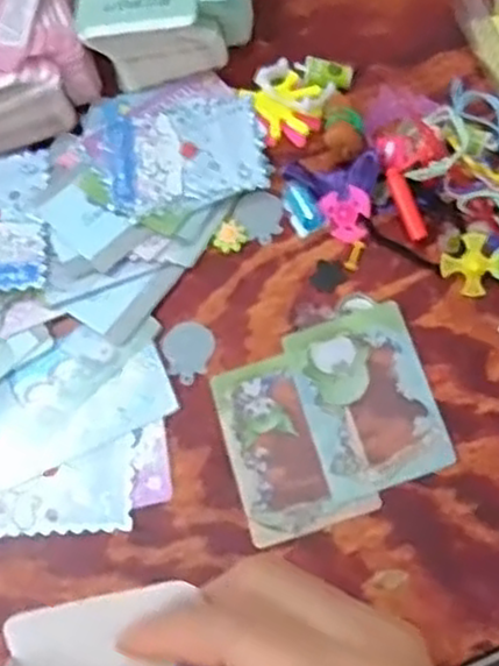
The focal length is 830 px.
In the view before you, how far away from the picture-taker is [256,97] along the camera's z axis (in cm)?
47.6

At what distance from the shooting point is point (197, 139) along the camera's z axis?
1.535 feet

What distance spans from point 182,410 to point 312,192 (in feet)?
0.447

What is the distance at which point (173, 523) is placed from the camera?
41.4 centimetres

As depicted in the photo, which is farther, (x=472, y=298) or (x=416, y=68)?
(x=416, y=68)

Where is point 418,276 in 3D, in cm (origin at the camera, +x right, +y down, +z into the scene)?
(9.0, -3.0, 43.8)

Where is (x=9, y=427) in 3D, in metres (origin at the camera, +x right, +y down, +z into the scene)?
(-0.119, 0.047, 0.437)

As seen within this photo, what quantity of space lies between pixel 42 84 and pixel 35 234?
8.3 cm

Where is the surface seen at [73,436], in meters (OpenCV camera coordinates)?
(-0.087, 0.050, 0.431)

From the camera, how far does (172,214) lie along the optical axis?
1.494 ft

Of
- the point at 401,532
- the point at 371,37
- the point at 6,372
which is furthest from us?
the point at 371,37

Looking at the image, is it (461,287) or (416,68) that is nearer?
(461,287)

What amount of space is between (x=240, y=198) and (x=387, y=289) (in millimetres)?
97

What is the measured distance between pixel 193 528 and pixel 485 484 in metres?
0.141

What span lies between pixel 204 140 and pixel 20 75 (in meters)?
0.104

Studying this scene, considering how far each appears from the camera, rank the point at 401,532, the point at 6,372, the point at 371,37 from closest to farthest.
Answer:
the point at 401,532
the point at 6,372
the point at 371,37

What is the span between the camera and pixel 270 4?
1.666ft

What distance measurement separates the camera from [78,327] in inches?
17.61

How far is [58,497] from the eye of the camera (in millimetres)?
422

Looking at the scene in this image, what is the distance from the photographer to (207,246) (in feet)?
1.494

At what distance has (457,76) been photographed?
475mm

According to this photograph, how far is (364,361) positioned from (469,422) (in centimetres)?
6.0

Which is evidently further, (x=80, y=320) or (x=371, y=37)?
(x=371, y=37)
